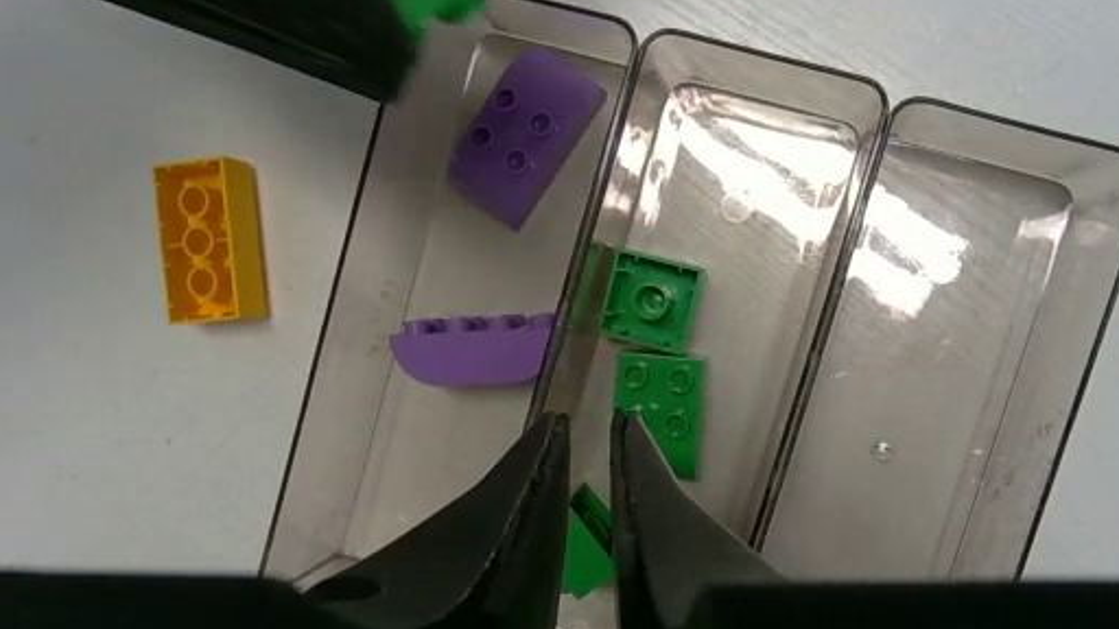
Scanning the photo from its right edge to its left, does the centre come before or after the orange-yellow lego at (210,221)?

Before

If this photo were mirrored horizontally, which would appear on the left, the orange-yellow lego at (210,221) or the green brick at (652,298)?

The green brick

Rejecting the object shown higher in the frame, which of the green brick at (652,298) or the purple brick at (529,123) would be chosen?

The green brick

